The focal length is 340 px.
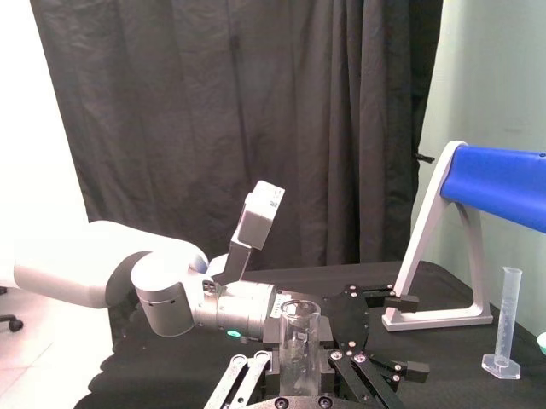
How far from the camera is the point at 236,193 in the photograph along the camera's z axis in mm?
1209

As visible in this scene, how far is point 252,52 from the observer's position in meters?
1.082

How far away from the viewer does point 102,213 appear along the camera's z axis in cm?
126.6

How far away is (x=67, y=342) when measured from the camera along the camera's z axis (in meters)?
1.581

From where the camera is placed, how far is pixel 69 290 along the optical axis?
363 mm

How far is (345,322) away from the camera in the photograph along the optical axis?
1.060 ft

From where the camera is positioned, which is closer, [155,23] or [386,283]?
[386,283]

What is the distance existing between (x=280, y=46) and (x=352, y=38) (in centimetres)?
28.9

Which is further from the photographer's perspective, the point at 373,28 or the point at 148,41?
the point at 148,41

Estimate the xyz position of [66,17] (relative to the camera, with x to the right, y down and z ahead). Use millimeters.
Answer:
(-693, -636, 1098)

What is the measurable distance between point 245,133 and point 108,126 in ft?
1.589

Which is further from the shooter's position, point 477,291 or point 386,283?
point 386,283

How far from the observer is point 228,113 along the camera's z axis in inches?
44.81

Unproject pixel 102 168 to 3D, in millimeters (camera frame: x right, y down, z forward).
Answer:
(-626, -151, 1206)

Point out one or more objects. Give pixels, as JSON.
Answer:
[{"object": "tube", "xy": [300, 342]}]

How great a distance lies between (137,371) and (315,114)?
85.4 cm

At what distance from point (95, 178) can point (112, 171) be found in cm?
7.9

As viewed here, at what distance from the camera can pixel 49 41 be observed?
1116mm
